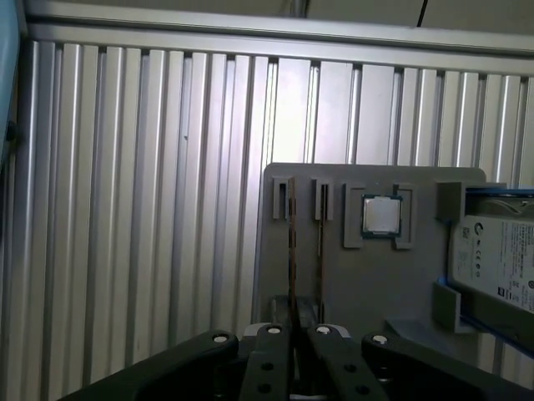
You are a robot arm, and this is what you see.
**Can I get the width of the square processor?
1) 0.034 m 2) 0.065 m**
1

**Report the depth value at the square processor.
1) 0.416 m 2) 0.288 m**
2

